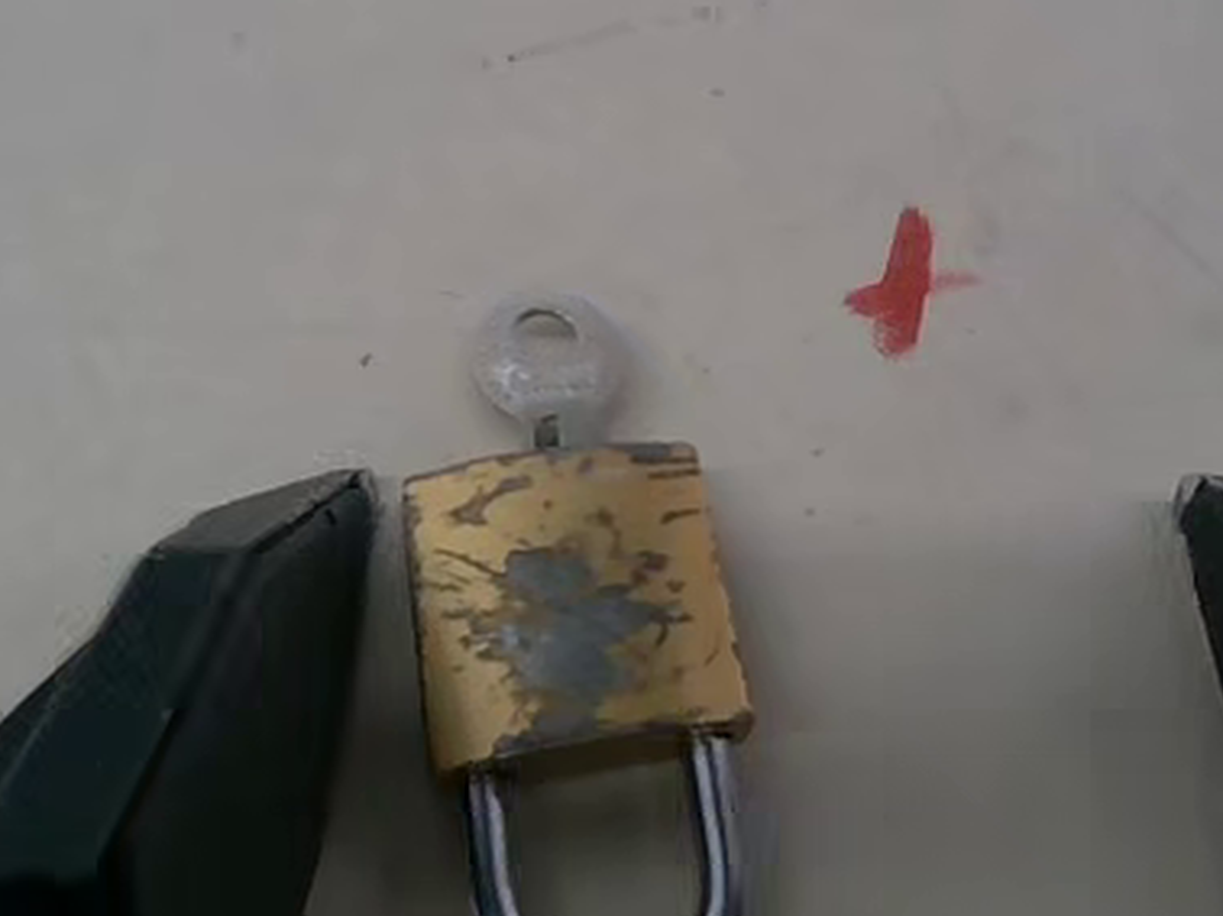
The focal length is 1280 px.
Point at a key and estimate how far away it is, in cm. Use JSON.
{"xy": [538, 360], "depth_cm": 10.8}
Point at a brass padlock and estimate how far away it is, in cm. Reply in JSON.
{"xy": [577, 642], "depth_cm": 9.0}
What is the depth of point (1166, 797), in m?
0.10
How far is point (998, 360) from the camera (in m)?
0.11
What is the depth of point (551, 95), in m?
0.12
